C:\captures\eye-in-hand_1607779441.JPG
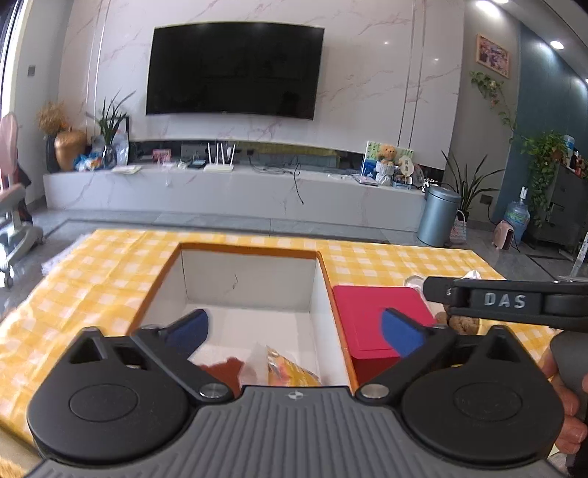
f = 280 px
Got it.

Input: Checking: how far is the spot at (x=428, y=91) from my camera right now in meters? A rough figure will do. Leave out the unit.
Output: 1.7
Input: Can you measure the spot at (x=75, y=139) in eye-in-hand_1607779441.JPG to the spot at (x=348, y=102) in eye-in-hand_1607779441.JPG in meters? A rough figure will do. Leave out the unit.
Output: 2.1
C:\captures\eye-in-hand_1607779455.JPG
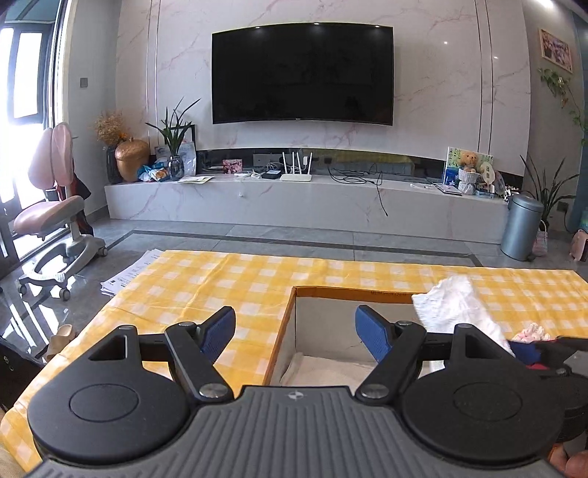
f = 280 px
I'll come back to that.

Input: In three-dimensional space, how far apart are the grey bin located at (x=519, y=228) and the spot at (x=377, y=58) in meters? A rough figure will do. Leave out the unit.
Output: 1.4
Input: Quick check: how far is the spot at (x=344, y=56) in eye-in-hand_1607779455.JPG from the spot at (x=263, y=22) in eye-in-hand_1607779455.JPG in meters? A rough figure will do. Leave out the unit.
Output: 0.6
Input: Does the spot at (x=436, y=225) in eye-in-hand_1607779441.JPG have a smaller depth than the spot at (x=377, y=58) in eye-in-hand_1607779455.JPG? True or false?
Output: false
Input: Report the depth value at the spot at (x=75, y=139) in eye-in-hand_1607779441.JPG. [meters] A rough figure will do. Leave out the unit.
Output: 1.5
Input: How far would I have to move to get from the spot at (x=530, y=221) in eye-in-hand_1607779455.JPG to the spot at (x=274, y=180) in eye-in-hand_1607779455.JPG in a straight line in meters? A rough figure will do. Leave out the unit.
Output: 1.6
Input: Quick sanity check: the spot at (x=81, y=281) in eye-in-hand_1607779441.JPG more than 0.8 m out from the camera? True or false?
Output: false
